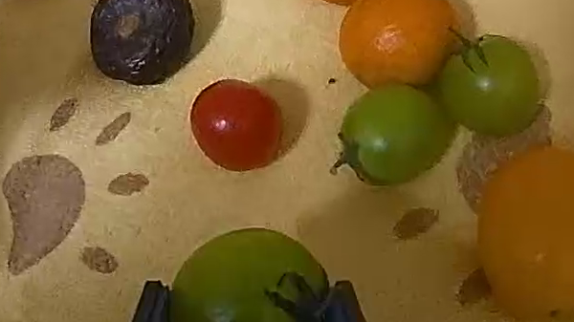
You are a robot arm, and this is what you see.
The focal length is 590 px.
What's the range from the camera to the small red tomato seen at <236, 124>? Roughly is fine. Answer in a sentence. The distance between the lens and the small red tomato seen at <236, 124> is 7 in.
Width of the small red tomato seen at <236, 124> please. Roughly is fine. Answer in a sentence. The span of the small red tomato seen at <236, 124> from edge to edge is 1 in.
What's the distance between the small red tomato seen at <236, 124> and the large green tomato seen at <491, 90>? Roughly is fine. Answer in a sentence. From the small red tomato seen at <236, 124> to the large green tomato seen at <491, 90> it is 3 in.
